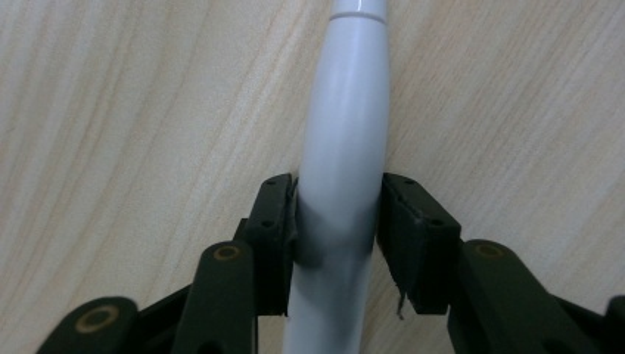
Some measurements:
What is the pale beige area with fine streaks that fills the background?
A wood-grain surface.
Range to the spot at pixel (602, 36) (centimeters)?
9.6 centimeters
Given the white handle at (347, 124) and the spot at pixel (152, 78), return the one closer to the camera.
the white handle at (347, 124)
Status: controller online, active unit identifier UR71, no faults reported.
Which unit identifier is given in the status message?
The unit identifier given is UR71.
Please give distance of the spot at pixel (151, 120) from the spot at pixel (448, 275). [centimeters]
10.3 centimeters
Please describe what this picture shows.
The picture shows a smooth, white, elongated object between the two black fingers of a gripper, above a pale wood-grain surface.
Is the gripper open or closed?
Closed around an object.
